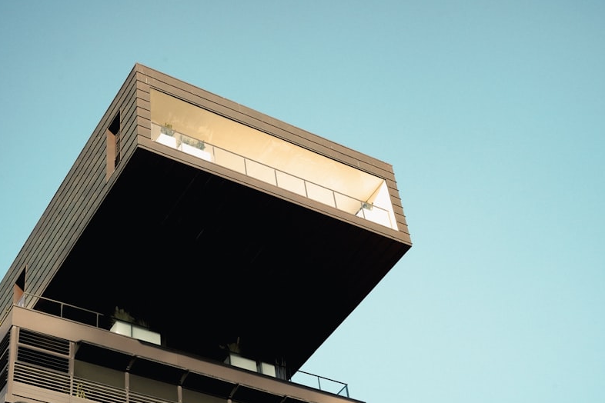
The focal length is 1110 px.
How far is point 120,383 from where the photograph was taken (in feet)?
135

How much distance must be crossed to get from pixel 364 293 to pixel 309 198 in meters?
5.57

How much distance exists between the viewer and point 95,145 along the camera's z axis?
4655 centimetres

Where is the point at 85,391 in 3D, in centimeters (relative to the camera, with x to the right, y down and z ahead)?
(-783, 688, 3996)

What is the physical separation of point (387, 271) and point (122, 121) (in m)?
13.4

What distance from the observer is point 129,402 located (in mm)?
40501

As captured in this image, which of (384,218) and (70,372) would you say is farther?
(384,218)

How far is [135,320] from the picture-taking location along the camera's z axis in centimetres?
4516

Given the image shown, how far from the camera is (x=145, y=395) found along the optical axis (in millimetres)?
41403

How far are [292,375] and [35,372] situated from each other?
42.8 feet

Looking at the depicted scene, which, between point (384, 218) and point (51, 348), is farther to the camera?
point (384, 218)

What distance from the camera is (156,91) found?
45.1 metres

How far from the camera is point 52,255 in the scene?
151 feet

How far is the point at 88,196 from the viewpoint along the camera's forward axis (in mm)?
44784

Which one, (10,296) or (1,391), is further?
(10,296)

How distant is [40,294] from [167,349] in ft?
20.8

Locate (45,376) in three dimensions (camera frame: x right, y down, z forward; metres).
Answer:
(-9.19, 6.25, 39.51)

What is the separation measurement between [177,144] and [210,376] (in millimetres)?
9237

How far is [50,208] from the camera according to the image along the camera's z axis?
49.4 metres

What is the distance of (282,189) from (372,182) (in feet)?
20.5

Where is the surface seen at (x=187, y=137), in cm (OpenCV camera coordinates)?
(-466, -261, 4489)
